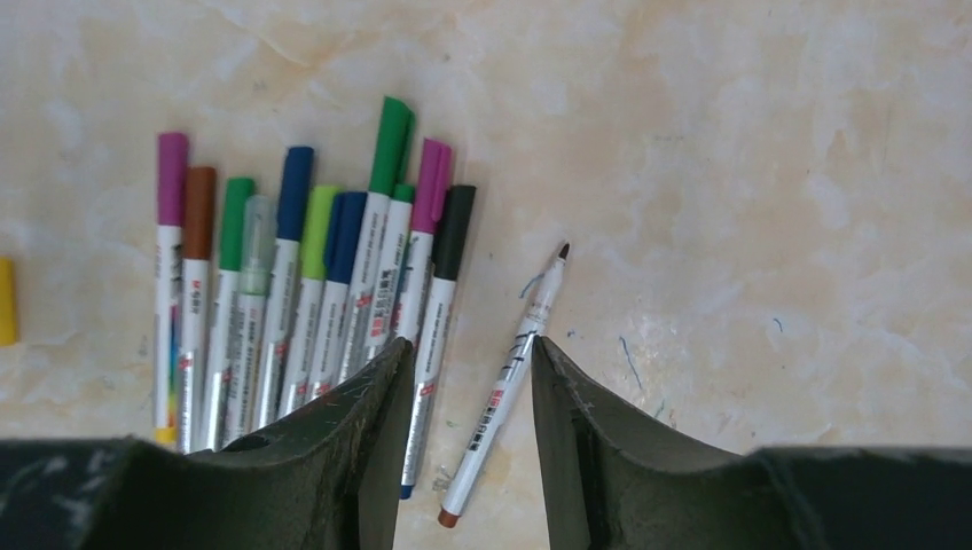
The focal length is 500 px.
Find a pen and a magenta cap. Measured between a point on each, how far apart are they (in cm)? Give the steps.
Pen: at (451, 240), depth ≈ 21.6 cm
Magenta cap: at (173, 140), depth ≈ 22.1 cm
Gap in the image plane ≈ 13.3 cm
Depth gap = 22.1 − 21.6 = 0.5 cm
Distance = √(gap in the image plane² + depth gap²) = √(13.3² + 0.5²) = 13.3 cm
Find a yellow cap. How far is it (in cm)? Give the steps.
Position in the image: (8, 297)
Edge pixels: (9, 259), (9, 345)
Size in the image = 345 − 259 = 86 px
Actual size ≈ 4.1 cm
Depth = focal length × actual size ÷ size in the image = 500 × 4.1 ÷ 86 = 23.8 cm
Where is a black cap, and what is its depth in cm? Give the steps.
Position in the image: (460, 197)
Edge pixels: (442, 279), (461, 185)
Size in the image = √((461 − 442)² + (279 − 185)²) = 96 px
Actual size ≈ 4.2 cm
Depth = focal length × actual size ÷ size in the image = 500 × 4.2 ÷ 96 = 21.9 cm
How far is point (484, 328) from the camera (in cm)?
22.6
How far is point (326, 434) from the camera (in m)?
0.077
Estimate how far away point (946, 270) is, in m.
0.212
